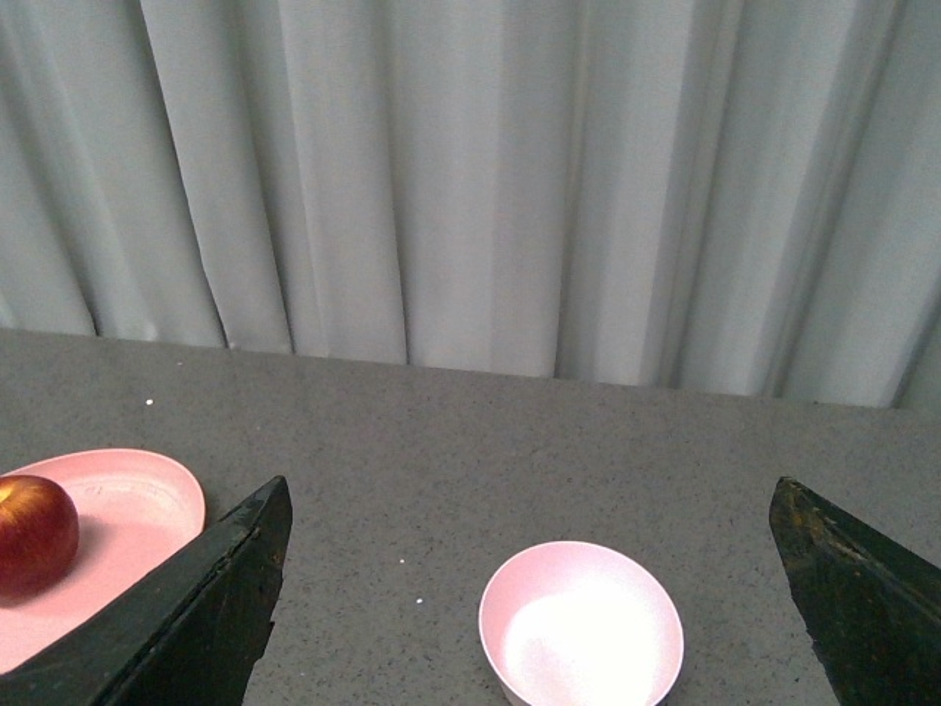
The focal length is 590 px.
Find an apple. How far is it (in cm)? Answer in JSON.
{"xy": [37, 508], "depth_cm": 40.8}
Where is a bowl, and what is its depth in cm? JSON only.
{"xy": [580, 625], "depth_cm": 40.2}
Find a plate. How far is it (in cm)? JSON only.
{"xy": [138, 500], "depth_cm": 49.8}
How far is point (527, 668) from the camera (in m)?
0.378
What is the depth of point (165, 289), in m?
0.682
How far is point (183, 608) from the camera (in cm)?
6.9
